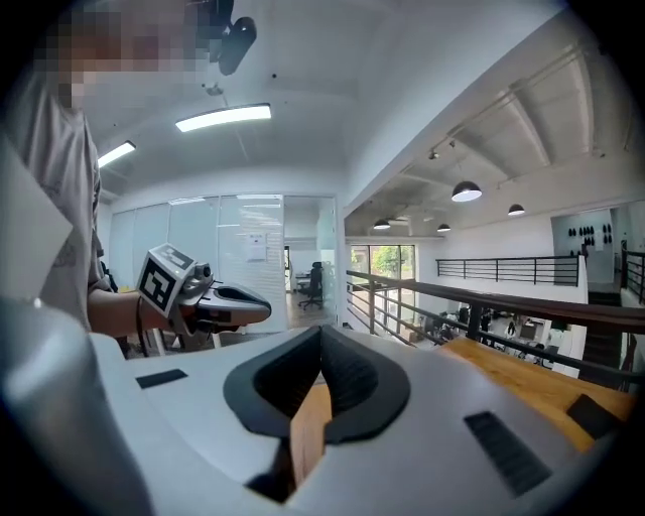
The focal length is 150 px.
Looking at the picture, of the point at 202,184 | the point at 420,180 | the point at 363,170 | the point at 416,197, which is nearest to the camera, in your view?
the point at 363,170

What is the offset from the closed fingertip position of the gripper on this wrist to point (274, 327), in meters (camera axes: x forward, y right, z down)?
(2.168, -0.770, 1.121)

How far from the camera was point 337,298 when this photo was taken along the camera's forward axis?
2391mm

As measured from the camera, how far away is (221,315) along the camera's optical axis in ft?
0.699

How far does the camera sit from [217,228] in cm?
214.7

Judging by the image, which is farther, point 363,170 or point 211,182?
point 211,182

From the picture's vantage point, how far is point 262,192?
2275mm

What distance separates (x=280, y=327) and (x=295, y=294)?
194.4 centimetres

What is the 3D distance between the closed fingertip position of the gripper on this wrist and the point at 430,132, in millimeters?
1387

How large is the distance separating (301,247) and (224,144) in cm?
325.1

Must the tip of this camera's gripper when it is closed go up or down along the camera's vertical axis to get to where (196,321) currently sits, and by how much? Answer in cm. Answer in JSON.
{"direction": "down", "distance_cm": 6.7}

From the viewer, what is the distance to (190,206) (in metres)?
2.068

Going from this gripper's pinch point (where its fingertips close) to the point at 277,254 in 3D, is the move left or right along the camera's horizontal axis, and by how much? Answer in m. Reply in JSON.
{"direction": "left", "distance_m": 0.691}

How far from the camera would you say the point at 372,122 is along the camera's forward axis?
4.615ft

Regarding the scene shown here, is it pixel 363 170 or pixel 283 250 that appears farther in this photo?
pixel 283 250

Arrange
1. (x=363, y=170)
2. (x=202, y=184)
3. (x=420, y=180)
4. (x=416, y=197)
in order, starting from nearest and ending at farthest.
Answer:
1. (x=363, y=170)
2. (x=202, y=184)
3. (x=420, y=180)
4. (x=416, y=197)

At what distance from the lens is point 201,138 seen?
188.1 cm

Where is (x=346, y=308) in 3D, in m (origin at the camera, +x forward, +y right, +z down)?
(2.391, 0.383, 0.886)

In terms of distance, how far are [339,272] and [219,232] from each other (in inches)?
79.94

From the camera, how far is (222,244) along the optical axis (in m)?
2.158

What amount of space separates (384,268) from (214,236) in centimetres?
528.5

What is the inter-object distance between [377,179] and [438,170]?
317.2cm

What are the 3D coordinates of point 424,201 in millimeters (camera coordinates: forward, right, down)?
(4768, 3704, -1946)

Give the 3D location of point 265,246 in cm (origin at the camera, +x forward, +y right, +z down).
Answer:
(227.9, -88.5, -12.8)

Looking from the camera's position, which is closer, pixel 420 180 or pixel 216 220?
pixel 216 220

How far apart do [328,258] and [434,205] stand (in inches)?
195.87

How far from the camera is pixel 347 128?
213.7 centimetres
